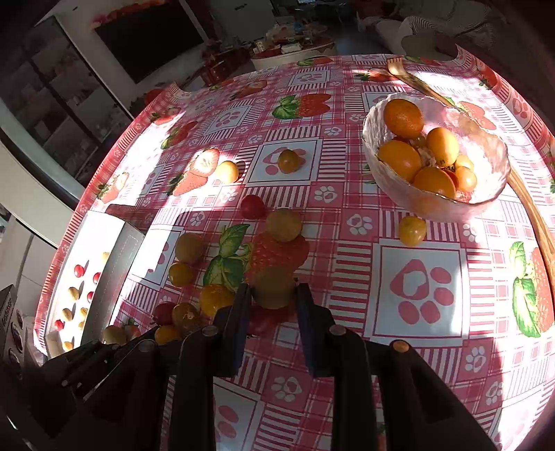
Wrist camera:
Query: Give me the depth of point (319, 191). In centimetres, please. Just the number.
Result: 17.4
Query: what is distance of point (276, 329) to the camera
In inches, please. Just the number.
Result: 5.2
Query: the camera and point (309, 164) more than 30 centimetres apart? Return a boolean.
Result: False
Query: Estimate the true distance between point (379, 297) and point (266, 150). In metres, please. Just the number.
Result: 0.189
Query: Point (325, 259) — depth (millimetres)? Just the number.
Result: 144
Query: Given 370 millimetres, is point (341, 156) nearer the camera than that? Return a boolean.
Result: True
